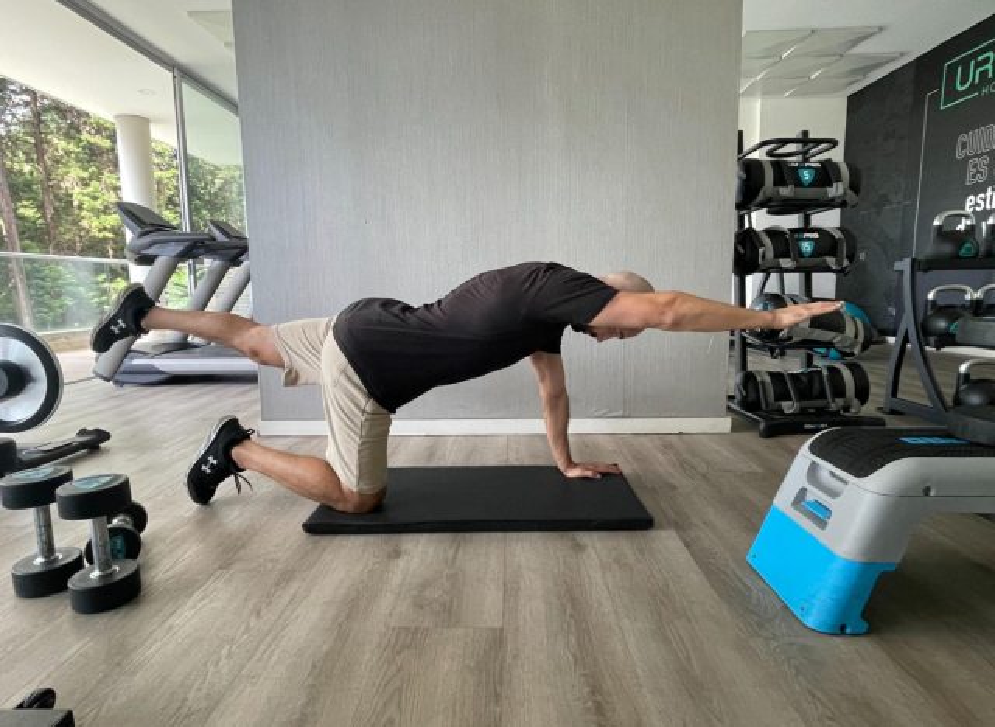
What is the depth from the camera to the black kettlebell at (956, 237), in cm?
306.8
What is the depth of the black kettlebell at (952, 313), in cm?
310.9
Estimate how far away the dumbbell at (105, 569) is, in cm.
143.8
